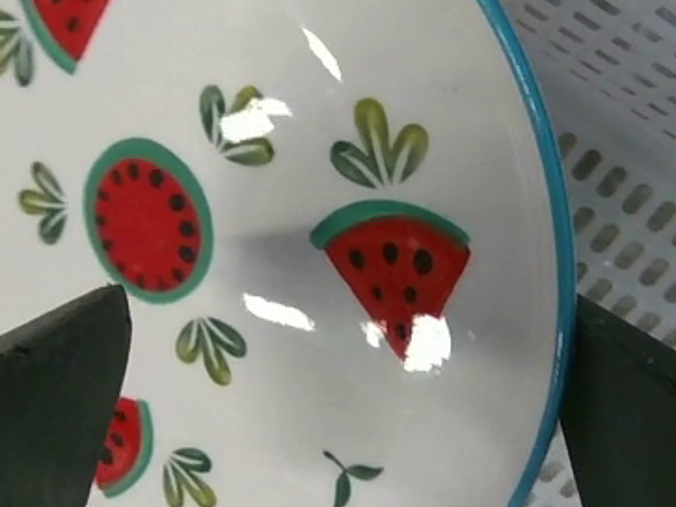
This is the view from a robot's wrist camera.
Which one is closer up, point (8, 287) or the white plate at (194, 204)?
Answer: The closer one is the white plate at (194, 204).
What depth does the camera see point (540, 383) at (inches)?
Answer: Maybe 5 inches.
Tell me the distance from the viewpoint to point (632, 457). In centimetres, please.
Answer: Point (632, 457) sits about 10 centimetres away.
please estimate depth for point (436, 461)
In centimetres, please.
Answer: Approximately 15 centimetres.
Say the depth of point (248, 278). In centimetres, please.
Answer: Depth: 16 centimetres.
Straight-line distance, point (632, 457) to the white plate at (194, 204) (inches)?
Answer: That's roughly 4 inches.
